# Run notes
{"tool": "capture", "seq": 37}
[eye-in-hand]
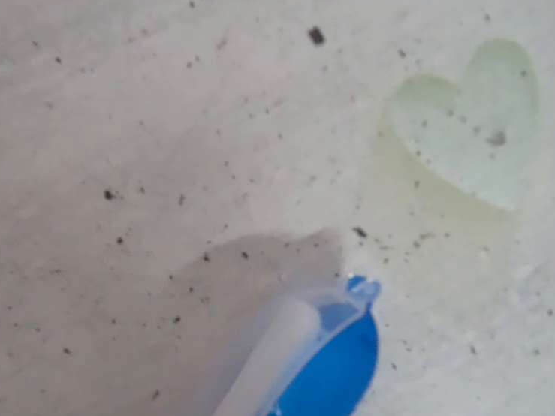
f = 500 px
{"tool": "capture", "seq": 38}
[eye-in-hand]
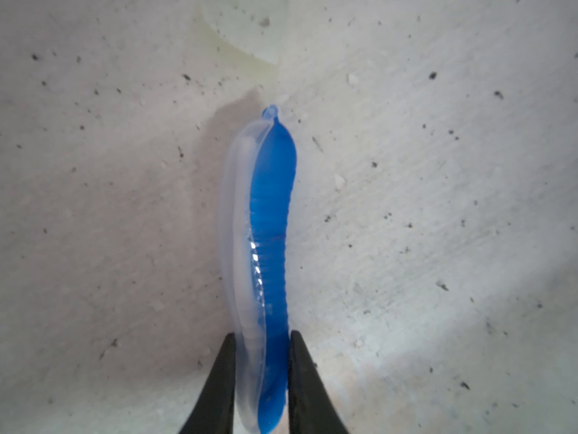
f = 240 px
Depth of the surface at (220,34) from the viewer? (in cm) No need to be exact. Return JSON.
{"answer_cm": 9}
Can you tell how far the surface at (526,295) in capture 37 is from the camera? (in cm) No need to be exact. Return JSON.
{"answer_cm": 12}
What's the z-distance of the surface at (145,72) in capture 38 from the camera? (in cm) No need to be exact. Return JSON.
{"answer_cm": 8}
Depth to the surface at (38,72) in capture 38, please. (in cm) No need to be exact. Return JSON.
{"answer_cm": 7}
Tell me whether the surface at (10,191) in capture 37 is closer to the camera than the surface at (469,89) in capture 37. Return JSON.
{"answer": true}
